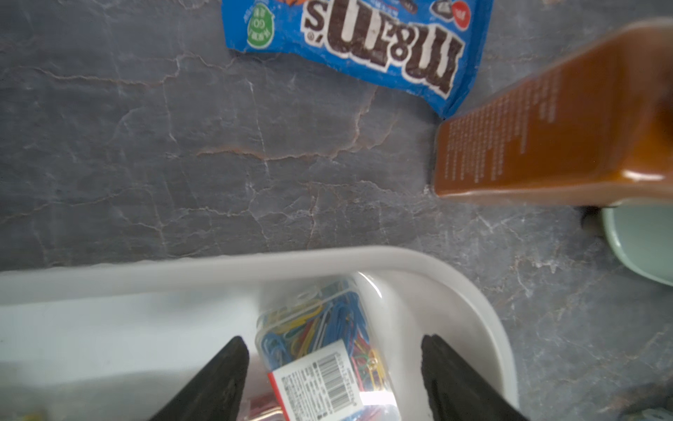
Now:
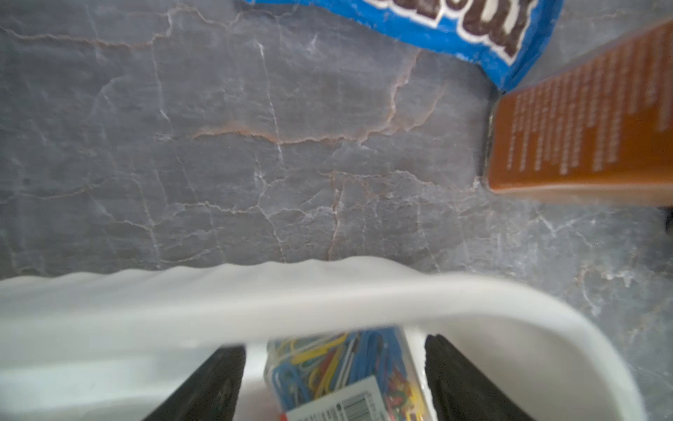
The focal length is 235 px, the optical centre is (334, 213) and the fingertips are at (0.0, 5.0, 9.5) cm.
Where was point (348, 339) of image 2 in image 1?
[322, 312]
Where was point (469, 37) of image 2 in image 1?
[411, 79]
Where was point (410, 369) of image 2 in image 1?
[371, 335]
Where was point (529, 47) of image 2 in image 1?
[460, 85]
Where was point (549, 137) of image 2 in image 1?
[468, 156]
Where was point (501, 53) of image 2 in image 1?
[437, 91]
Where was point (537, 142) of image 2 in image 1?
[462, 159]
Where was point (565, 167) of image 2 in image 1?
[477, 178]
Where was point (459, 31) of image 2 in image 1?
[403, 75]
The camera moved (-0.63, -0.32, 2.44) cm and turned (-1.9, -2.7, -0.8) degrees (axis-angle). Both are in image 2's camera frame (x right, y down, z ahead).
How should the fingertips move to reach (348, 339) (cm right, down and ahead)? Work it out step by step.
In image 1: (322, 312)
Lens distortion: small
Without the rotation = (322, 312) rotated by (1.9, 2.7, 0.8) degrees = (332, 303)
Disparity in y = 303 - 339 = -36 px
Pixels from centre = 303 - 213 = 90 px
Depth = (focal length * move down - pixels from centre * move ahead) / disparity = (235 * (-0.32) - 90 * 2.44) / (-36) = (-75.2 - 219.6) / (-36) = -294.8 / (-36) = 8.2 cm
Right of the camera: about 0.5 cm
Down from the camera: about 4.1 cm
Offset = (right, down, depth) - fingertips = (0.5, 4.1, 8.2) - (0.0, 5.0, 9.5) = (0.5, -0.9, -1.3) cm
If I closed now, would that point be between the fingertips? maybe
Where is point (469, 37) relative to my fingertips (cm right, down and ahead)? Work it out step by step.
In image 1: (411, 79)
Lens distortion: small
Without the rotation = (411, 79) rotated by (1.9, 2.7, 0.8) degrees = (427, 67)
Disparity in x = 427 - 469 = -42 px
Pixels from centre = 427 - 334 = 93 px
Depth = (focal length * move right - pixels from centre * move ahead) / disparity = (235 * (-0.63) - 93 * 2.44) / (-42) = (-148.05 - 226.92) / (-42) = -374.97 / (-42) = 8.9 cm
Right of the camera: about 5.1 cm
Down from the camera: about -6.3 cm
Offset = (right, down, depth) - fingertips = (5.1, -6.3, 8.9) - (0.0, 5.0, 9.5) = (5.1, -11.3, -0.6) cm
If I closed now, would that point be between the fingertips? no
